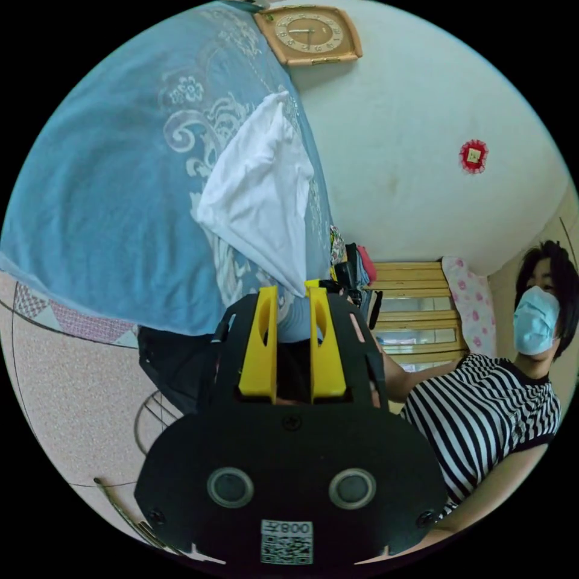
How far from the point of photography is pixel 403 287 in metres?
2.053

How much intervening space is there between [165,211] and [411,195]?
1.740 m

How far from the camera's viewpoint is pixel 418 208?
48.54 inches

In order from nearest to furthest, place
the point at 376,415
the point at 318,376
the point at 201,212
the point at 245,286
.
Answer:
the point at 376,415 → the point at 318,376 → the point at 201,212 → the point at 245,286

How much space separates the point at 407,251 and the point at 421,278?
46.7 cm

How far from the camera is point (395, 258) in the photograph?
2.165m

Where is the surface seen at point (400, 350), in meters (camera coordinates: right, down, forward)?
(1.410, 0.740, 1.876)

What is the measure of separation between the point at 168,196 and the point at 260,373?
0.155m

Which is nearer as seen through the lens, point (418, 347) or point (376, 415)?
point (376, 415)

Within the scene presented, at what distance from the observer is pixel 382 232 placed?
5.554ft

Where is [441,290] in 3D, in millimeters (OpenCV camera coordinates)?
(2115, -53, 1845)

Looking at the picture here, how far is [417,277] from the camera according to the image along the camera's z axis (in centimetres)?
202.8

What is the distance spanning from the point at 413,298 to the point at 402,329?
0.462m

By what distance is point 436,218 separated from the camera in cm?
127.6

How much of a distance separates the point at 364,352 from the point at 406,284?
252.7cm

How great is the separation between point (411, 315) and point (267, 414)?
8.267ft

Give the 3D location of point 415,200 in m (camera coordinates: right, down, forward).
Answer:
(1.124, -0.855, 1.159)

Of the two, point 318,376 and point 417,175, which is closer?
point 318,376

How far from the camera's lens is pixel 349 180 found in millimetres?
1134

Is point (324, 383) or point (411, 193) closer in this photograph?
point (324, 383)

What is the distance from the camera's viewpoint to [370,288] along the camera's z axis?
85.45 inches

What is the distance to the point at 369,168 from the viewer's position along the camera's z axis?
0.986 m

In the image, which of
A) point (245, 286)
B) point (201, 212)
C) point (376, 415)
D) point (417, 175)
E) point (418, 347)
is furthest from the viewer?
point (418, 347)
